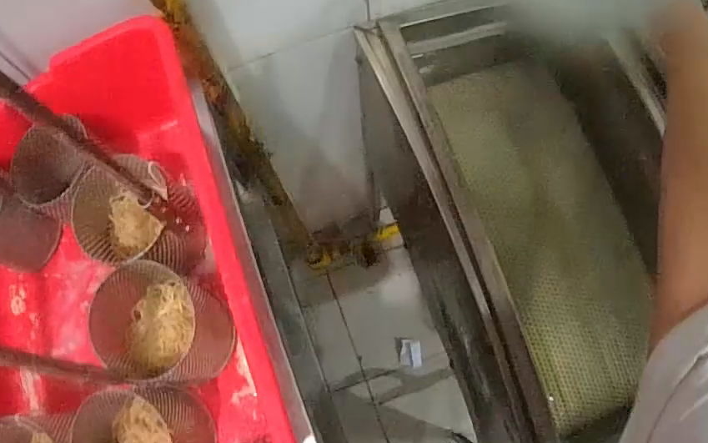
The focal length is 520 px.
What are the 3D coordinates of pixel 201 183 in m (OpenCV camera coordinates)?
(-0.111, -0.029, 0.364)

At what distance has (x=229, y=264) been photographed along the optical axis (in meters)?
0.345

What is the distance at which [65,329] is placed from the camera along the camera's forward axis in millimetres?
483

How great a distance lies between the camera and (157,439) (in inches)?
15.79

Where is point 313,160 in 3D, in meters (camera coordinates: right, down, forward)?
(-0.075, -0.115, 0.954)

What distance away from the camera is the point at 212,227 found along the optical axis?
350 millimetres

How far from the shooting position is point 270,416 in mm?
310

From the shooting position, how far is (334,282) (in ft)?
4.183

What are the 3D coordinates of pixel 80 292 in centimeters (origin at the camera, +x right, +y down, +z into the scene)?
(-29.7, 7.3, 49.9)

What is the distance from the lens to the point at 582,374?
1.884 feet

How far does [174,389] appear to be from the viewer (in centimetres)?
44.6

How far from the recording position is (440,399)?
1.242 meters
